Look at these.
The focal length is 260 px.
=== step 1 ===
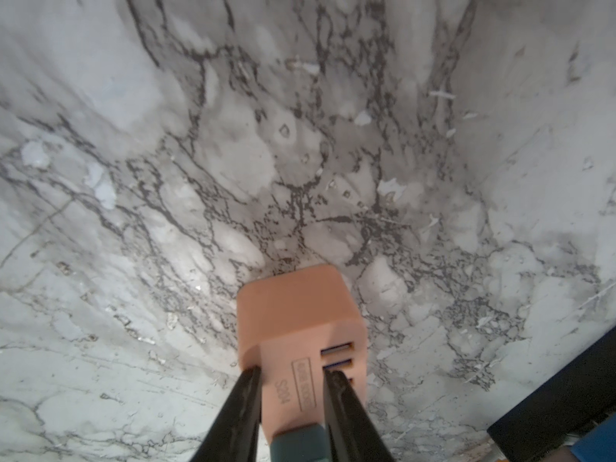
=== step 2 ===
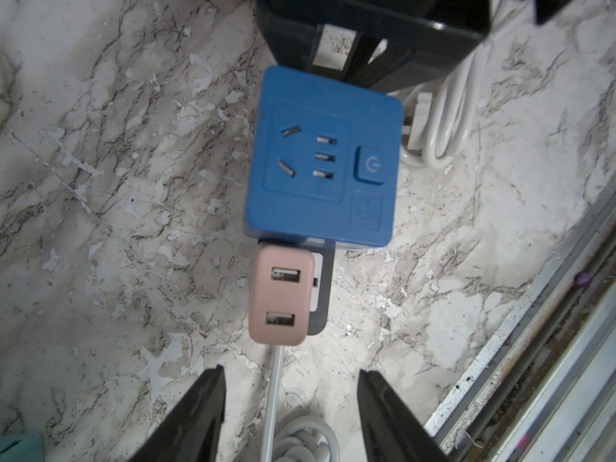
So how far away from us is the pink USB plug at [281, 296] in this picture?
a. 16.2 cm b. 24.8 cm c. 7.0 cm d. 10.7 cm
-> d
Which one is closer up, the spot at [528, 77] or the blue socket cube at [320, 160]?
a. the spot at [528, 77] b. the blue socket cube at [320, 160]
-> b
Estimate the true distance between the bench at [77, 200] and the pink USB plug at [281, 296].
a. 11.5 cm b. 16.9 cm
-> b
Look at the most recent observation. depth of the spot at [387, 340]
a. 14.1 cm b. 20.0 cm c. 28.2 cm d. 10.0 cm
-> b
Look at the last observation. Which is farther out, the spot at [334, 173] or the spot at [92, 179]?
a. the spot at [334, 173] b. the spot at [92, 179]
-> b
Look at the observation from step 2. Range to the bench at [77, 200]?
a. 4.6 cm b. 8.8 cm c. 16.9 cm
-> c
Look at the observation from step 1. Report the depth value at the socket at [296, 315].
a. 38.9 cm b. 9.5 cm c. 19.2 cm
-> b
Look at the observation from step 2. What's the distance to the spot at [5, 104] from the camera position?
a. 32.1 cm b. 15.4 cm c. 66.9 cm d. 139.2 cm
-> b
